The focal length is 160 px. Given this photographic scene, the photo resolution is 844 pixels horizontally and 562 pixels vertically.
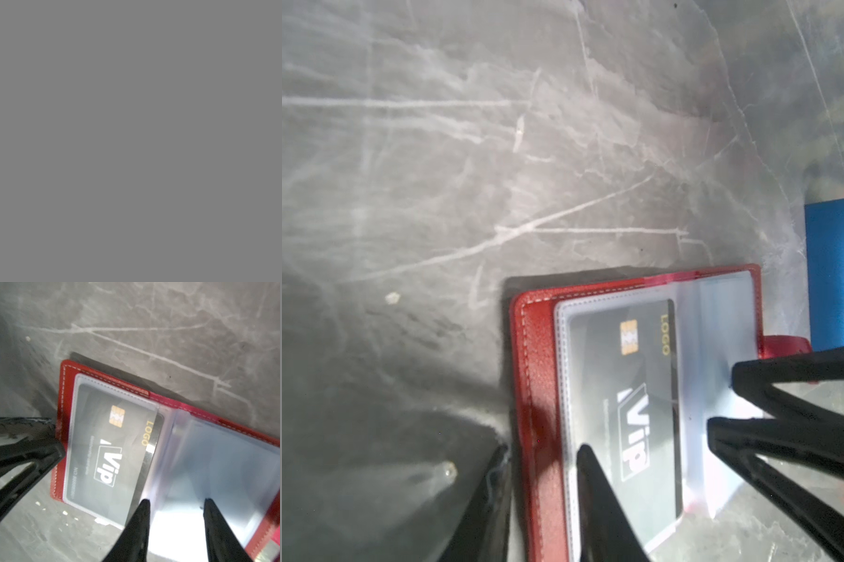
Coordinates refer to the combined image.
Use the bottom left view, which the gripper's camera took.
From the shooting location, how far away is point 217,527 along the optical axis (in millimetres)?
66

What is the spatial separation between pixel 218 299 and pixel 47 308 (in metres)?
0.100

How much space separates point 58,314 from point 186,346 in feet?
0.263

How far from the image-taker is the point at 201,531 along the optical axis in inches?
4.19

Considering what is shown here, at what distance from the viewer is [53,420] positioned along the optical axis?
13.1 cm

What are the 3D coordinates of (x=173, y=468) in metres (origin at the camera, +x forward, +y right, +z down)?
(0.101, 0.023, 0.028)

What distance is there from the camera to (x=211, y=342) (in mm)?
77

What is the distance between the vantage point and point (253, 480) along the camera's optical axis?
0.277 ft

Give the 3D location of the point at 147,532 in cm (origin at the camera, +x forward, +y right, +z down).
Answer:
(9.2, 0.5, 5.9)

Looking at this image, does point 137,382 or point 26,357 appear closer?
point 137,382

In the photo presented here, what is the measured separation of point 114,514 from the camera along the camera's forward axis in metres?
0.128

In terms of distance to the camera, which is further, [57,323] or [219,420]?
[57,323]

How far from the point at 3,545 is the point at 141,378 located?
235 millimetres

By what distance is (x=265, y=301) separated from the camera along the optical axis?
64mm

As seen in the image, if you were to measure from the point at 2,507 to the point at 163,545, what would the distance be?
0.103 meters

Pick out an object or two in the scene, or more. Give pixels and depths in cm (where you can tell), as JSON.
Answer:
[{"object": "dark VIP credit card", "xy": [111, 447], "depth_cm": 11.2}, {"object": "empty clear sleeves", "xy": [221, 466]}]

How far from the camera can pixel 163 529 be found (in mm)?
117
